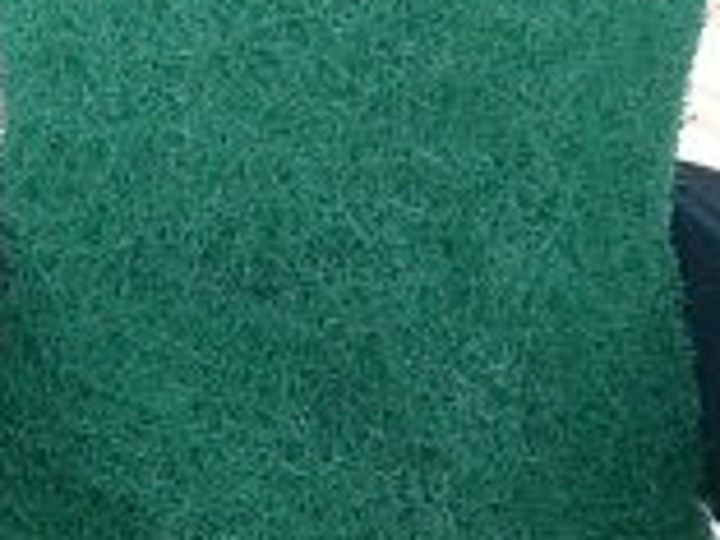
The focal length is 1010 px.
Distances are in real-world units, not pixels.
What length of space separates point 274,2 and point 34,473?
39 millimetres

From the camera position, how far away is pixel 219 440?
72 mm

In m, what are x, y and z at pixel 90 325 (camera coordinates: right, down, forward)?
(-0.020, 0.004, 0.074)

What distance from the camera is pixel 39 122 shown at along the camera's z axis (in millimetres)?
74

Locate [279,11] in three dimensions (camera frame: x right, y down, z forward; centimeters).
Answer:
(-0.6, -1.9, 7.4)

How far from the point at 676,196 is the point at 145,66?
0.04 metres

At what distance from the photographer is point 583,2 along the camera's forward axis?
77mm

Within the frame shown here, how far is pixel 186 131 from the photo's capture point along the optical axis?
0.07 metres

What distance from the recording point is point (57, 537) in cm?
7.2

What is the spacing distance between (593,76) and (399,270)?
0.069 ft

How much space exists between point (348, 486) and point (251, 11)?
35mm

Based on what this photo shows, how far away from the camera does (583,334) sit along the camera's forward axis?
0.08 metres

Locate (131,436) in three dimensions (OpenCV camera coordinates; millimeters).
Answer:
(-17, 12, 72)

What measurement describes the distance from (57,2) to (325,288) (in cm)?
3.0

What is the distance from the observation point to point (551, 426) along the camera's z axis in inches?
2.97

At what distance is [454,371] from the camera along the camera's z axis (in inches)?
2.92

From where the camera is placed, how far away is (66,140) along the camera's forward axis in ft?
0.24
